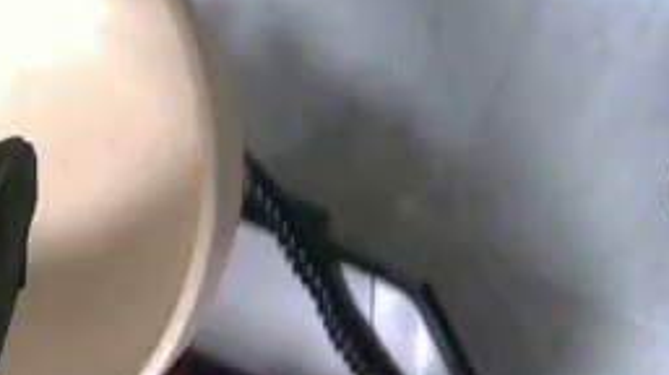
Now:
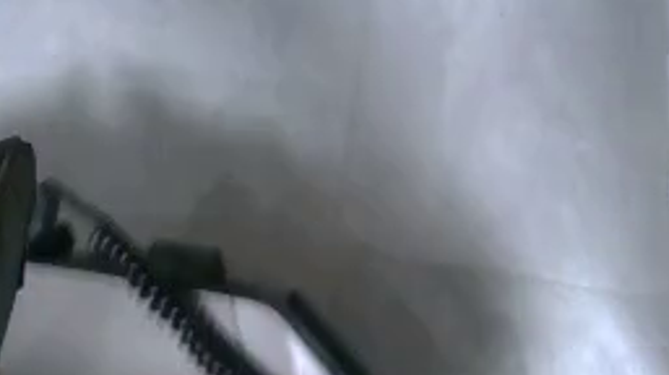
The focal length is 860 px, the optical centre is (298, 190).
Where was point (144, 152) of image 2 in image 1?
[268, 94]
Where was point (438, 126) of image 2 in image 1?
[572, 146]
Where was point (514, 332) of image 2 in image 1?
[592, 362]
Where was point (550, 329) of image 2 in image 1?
[629, 369]
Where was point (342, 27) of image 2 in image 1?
[502, 23]
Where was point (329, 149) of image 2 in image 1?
[456, 140]
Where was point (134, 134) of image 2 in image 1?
[262, 73]
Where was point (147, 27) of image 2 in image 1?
out of view
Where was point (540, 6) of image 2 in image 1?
out of view
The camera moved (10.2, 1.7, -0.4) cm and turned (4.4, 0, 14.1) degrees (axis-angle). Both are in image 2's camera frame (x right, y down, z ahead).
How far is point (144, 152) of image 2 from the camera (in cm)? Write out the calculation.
Same point in image 1: (268, 94)
Lens distortion: small
With the camera's turn undone = (268, 94) rotated by (-4.4, 0, -14.1) degrees = (254, 170)
Shift in x = 254 - 144 = 110 px
Pixels from centre = 254 - 298 = -44 px
Depth = (focal length * move right - pixels from centre * move ahead) / shift = (860 * 10.2 - (-44) * (-0.4)) / 110 = (8772 - 17.6) / 110 = 8754.4 / 110 = 79.6 cm
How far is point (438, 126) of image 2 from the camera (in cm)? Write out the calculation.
Same point in image 1: (572, 146)
Lens distortion: small
With the camera's turn undone = (572, 146) rotated by (-4.4, 0, -14.1) degrees = (560, 146)
Shift in x = 560 - 438 = 122 px
Pixels from centre = 560 - 298 = 262 px
Depth = (focal length * move right - pixels from centre * move ahead) / shift = (860 * 10.2 - 262 * (-0.4)) / 122 = (8772 - (-104.8)) / 122 = 8876.8 / 122 = 72.8 cm
